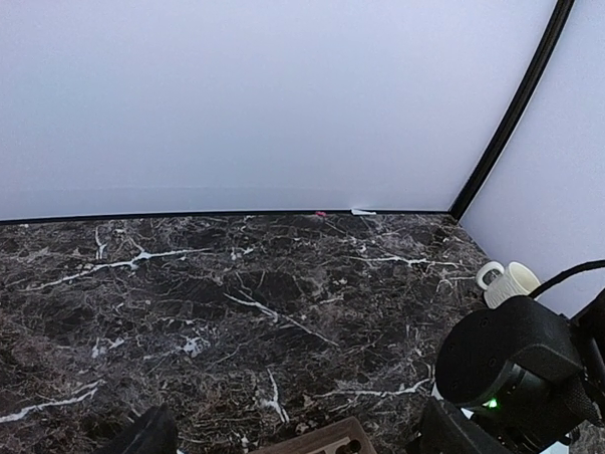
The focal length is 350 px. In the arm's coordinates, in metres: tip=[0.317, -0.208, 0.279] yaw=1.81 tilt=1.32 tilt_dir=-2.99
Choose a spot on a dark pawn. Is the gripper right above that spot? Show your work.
Dark pawn: pixel (345, 451)
Spot straight below the gripper: below the picture
Error right in the picture ≈ 0.123 m
Error up in the picture ≈ 0.067 m
Picture right, in the arm's axes = (cos(yaw), sin(yaw)) = (cos(1.81), sin(1.81)) = (-0.237, 0.972)
Picture up, in the arm's axes = (-sin(yaw), cos(yaw)) = (-0.972, -0.237)
Move = error right * picture right + error up * picture up = 0.123 * (-0.237, 0.972) + 0.067 * (-0.972, -0.237) = (-0.094, 0.104) m
Target = tip + move = (0.317, -0.208) + (-0.094, 0.104) = (0.223, -0.104) m
Distance to move = sqrt((-0.094)^2 + 0.104^2) = 0.140 m
Lined up (within 0.02 m)? 0.140 >= 0.02, so no
